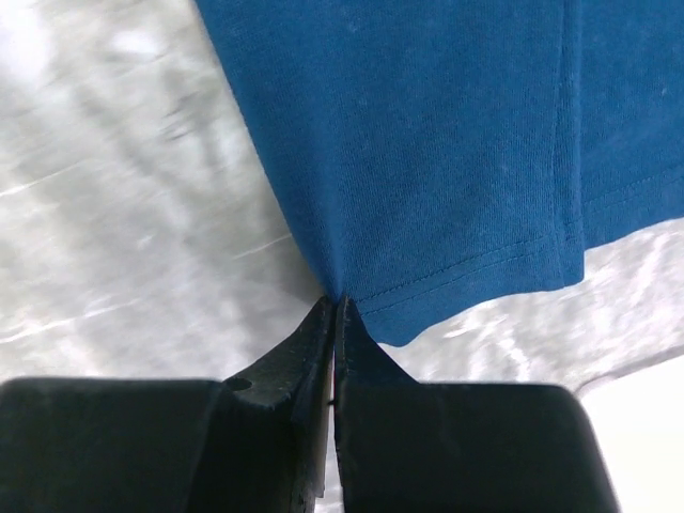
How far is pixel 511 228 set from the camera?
0.149 metres

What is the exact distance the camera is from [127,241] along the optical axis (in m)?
0.118

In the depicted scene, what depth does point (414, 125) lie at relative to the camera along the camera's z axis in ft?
0.393

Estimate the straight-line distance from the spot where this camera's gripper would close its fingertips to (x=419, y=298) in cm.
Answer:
3.2

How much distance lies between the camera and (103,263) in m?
0.120

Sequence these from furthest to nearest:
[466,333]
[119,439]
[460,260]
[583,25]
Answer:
[466,333] > [460,260] > [583,25] > [119,439]

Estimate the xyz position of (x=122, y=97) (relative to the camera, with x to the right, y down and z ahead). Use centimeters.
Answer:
(-5.3, -3.6, 9.7)

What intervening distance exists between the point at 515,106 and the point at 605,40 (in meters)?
0.030

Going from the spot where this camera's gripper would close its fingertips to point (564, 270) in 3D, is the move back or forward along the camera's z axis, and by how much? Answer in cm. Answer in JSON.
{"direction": "forward", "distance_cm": 2.0}

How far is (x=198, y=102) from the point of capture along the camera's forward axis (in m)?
0.102

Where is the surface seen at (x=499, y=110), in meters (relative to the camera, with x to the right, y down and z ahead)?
(0.044, -0.043, 0.124)

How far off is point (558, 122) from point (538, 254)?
51 millimetres

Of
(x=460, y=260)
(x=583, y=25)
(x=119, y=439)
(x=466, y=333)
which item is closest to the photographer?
(x=119, y=439)

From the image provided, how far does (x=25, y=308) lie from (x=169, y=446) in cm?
12.2

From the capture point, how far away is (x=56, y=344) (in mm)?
132

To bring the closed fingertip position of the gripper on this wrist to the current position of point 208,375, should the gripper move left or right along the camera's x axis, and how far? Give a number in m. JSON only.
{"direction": "left", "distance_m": 0.048}

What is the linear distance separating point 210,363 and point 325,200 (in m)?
0.077

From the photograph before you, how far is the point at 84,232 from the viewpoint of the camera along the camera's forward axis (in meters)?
0.113

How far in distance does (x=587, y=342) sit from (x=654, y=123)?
4.63 inches

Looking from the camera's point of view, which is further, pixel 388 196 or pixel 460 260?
pixel 460 260

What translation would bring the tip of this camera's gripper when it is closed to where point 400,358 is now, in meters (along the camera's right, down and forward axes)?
(0.027, 0.026, 0.032)

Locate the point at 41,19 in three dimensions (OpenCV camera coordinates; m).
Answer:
(-0.063, -0.048, 0.085)

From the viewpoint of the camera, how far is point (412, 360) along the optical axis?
184mm

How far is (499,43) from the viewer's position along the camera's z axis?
0.366 feet

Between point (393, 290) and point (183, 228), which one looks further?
point (393, 290)

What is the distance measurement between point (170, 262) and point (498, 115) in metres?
0.107

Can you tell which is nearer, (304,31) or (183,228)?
(304,31)
